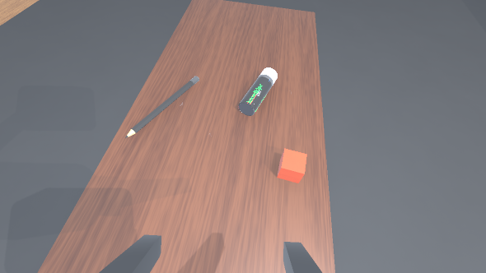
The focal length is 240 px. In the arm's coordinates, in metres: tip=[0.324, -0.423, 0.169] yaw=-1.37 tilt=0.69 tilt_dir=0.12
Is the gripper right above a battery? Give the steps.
Battery: pixel (258, 91)
Going straight down, the gripper lands at: (221, 269)
Offset right in the image ≈ 0.027 m
Offset up in the image ≈ 0.178 m
Image right, in the arm's axes = (cos(yaw), sin(yaw)) = (cos(-1.37), sin(-1.37)) = (0.199, -0.980)
Image up, in the arm's axes = (-sin(yaw), cos(yaw)) = (0.980, 0.199)
Move = offset right * image right + offset up * image up = 0.027 * (0.199, -0.980) + 0.178 * (0.980, 0.199) = (0.180, 0.009) m
Goal = tip + move = (0.324, -0.423) + (0.180, 0.009) = (0.504, -0.414) m
Distance to move = sqrt(0.180^2 + 0.009^2) = 0.180 m
Lined up (within 0.02 m)? 0.180 >= 0.02, so no
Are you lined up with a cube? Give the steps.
Cube: pixel (292, 165)
Going straight down, the gripper lands at: (221, 269)
Offset right in the image ≈ 0.059 m
Offset up in the image ≈ 0.084 m
Image right, in the arm's axes = (cos(yaw), sin(yaw)) = (cos(-1.37), sin(-1.37)) = (0.199, -0.980)
Image up, in the arm's axes = (-sin(yaw), cos(yaw)) = (0.980, 0.199)
Move = offset right * image right + offset up * image up = 0.059 * (0.199, -0.980) + 0.084 * (0.980, 0.199) = (0.094, -0.041) m
Goal = tip + move = (0.324, -0.423) + (0.094, -0.041) = (0.418, -0.464) m
Distance to move = sqrt(0.094^2 + (-0.041)^2) = 0.103 m
Lined up (within 0.02 m)? 0.103 >= 0.02, so no
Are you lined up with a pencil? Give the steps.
Pencil: pixel (162, 107)
Going straight down, the gripper lands at: (221, 269)
Offset right in the image ≈ -0.081 m
Offset up in the image ≈ 0.156 m
Image right, in the arm's axes = (cos(yaw), sin(yaw)) = (cos(-1.37), sin(-1.37)) = (0.199, -0.980)
Image up, in the arm's axes = (-sin(yaw), cos(yaw)) = (0.980, 0.199)
Move = offset right * image right + offset up * image up = -0.081 * (0.199, -0.980) + 0.156 * (0.980, 0.199) = (0.137, 0.110) m
Goal = tip + move = (0.324, -0.423) + (0.137, 0.110) = (0.461, -0.313) m
Distance to move = sqrt(0.137^2 + 0.110^2) = 0.176 m
Lined up (within 0.02 m)? 0.176 >= 0.02, so no
